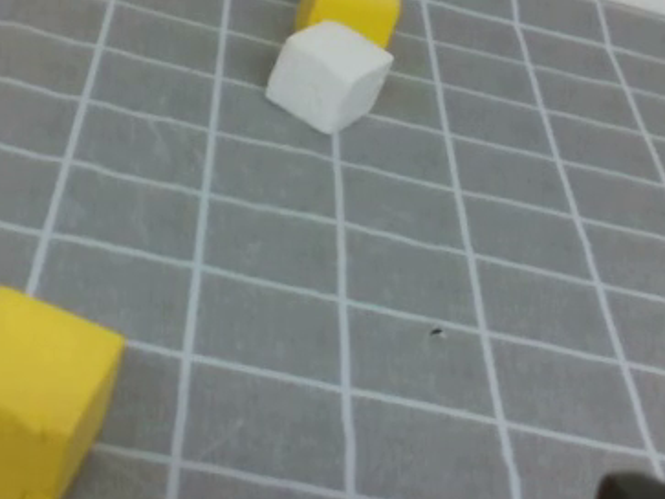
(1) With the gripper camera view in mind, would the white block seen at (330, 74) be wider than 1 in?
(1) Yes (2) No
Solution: (1)
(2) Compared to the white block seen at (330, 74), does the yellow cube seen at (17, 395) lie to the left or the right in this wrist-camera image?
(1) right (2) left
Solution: (2)
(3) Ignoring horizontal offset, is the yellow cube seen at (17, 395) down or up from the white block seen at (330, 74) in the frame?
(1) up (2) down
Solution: (2)
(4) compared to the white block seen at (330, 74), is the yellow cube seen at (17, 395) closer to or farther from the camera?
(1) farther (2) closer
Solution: (2)
